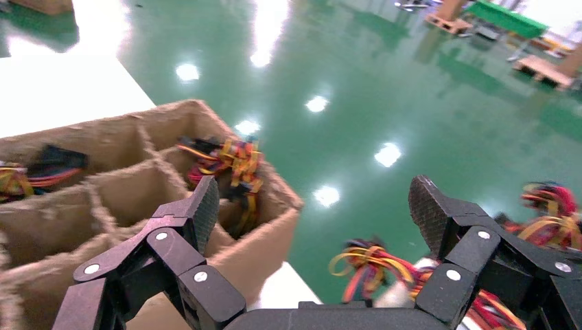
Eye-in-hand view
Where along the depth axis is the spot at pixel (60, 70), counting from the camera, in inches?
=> Roughly 32.2 in from the viewpoint.
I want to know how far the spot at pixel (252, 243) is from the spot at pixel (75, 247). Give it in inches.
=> They're about 9.6 in apart.
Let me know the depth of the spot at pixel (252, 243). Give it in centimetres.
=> It's 32.9 cm away.
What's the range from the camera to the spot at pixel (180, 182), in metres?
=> About 0.382 m from the camera.
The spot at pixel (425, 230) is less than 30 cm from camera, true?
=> yes
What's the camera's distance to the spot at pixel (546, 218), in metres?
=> Roughly 0.332 m from the viewpoint.
